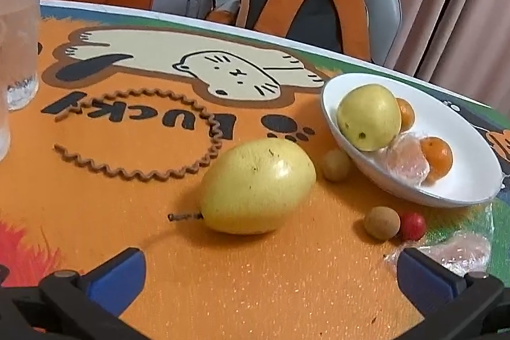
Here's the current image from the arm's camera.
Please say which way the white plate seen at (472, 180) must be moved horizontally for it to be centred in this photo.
left

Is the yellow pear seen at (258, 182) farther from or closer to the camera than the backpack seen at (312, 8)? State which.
closer

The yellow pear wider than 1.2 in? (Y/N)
Y

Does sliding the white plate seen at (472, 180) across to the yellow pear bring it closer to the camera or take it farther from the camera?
closer

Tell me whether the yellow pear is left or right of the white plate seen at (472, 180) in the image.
left

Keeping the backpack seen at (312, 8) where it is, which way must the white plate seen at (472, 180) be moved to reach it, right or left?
left

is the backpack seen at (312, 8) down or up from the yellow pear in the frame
up

